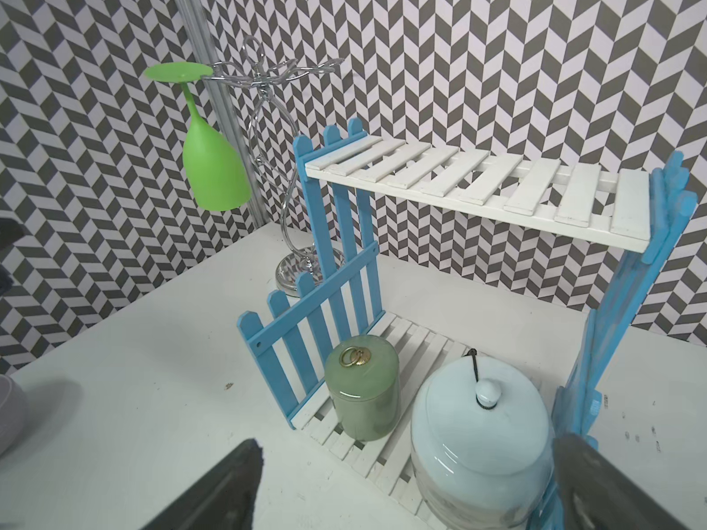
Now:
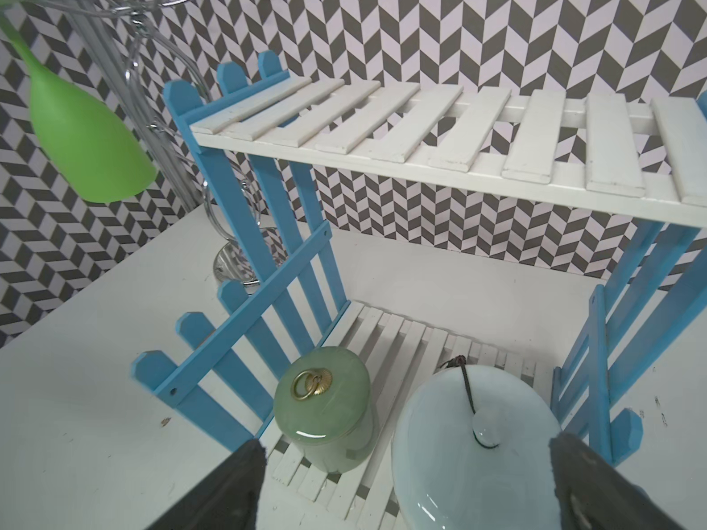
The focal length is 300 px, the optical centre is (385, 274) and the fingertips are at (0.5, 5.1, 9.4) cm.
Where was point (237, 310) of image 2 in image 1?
[306, 296]
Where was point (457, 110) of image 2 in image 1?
[483, 167]
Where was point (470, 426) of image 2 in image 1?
[474, 391]
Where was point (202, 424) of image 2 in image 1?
[269, 380]
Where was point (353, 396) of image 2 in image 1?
[385, 373]
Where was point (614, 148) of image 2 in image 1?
[579, 198]
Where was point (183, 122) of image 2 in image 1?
[301, 161]
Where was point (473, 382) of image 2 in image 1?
[479, 364]
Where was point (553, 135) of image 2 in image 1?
[542, 187]
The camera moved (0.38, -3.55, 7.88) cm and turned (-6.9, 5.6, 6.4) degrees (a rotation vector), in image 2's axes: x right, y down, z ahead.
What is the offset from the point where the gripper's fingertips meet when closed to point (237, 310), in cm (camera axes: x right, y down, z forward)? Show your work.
In image 1: (306, 296)
Lens distortion: small
Without the rotation = (306, 296) rotated by (6.9, -5.6, -6.4) degrees = (275, 271)
Parallax in y = 271 − 310 = -39 px
Pixels from centre = 271 − 274 = -3 px
Depth = (focal length × move down − pixels from centre × move ahead) / parallax = (300 × (-3.55) − (-3) × 7.88) / (-39) = (-1065 − (-23.64)) / (-39) = -1041.36 / (-39) = 26.7 cm
Right of the camera ≈ -13.3 cm
Down from the camera ≈ 3.0 cm
Offset = (right, down, depth) − fingertips = (-13.3, 3.0, 26.7) − (0.5, 5.1, 9.4) = (-13.8, -2.1, 17.3) cm
If I closed now, would that point be between the fingertips? no
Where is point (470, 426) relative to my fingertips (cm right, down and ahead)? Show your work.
In image 1: (474, 391)
Lens distortion: small
Without the rotation = (474, 391) rotated by (6.9, -5.6, -6.4) degrees = (450, 341)
Parallax in y = 341 − 426 = -85 px
Pixels from centre = 341 − 274 = 67 px
Depth = (focal length × move down − pixels from centre × move ahead) / parallax = (300 × (-3.55) − 67 × 7.88) / (-85) = (-1065 − 527.96) / (-85) = -1592.96 / (-85) = 18.7 cm
Right of the camera ≈ 5.2 cm
Down from the camera ≈ 8.9 cm
Offset = (right, down, depth) − fingertips = (5.2, 8.9, 18.7) − (0.5, 5.1, 9.4) = (4.7, 3.8, 9.3) cm
If I closed now, would that point be between the fingertips? no
